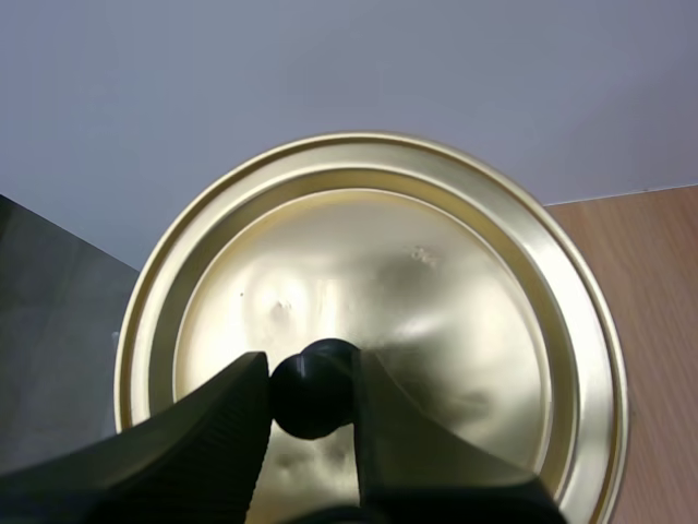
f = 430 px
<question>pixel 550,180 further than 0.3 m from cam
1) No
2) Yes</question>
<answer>2</answer>
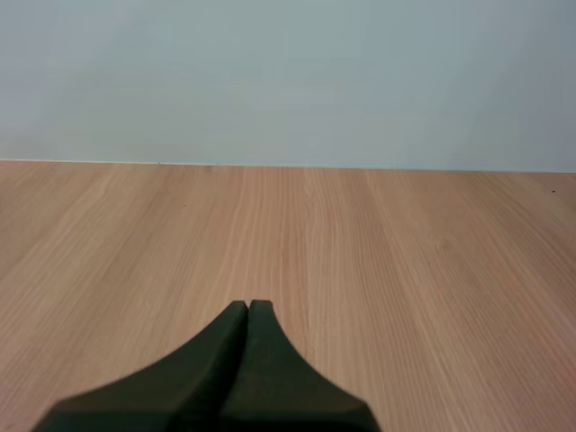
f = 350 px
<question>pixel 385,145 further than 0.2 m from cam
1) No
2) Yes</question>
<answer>2</answer>
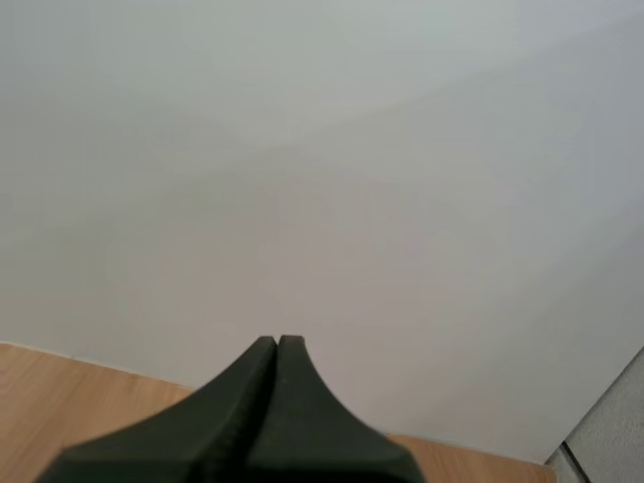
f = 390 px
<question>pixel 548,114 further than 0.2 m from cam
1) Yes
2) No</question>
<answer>1</answer>
